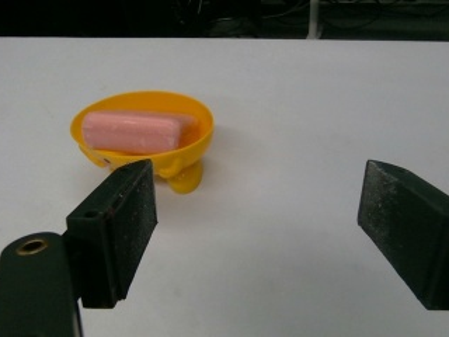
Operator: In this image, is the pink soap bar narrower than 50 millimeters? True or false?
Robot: true
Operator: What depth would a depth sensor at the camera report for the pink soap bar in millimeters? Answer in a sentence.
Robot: That's 216 millimeters.
